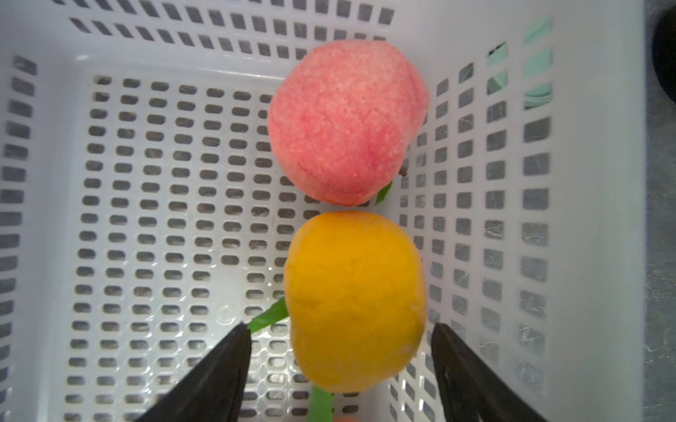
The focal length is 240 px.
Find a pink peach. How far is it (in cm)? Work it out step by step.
Pixel: (347, 121)
Edges: (291, 72), (402, 163)
Span in the image = √((402 − 291)² + (163 − 72)²) = 144 px
Real span ≈ 5.7 cm
Distance from the camera = focal length × real span ÷ span in the image = 240 × 5.7 ÷ 144 = 9.5 cm
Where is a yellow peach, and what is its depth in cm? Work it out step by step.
Pixel: (355, 303)
Edges: (287, 307), (425, 293)
Span in the image = √((425 − 287)² + (307 − 293)²) = 139 px
Real span ≈ 5.5 cm
Distance from the camera = focal length × real span ÷ span in the image = 240 × 5.5 ÷ 139 = 9.5 cm
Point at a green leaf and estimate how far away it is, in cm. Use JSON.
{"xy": [269, 315], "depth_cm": 13.0}
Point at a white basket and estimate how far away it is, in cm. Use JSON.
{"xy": [592, 183], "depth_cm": 6.4}
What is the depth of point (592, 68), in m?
0.066
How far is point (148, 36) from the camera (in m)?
0.128
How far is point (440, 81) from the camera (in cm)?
11.7
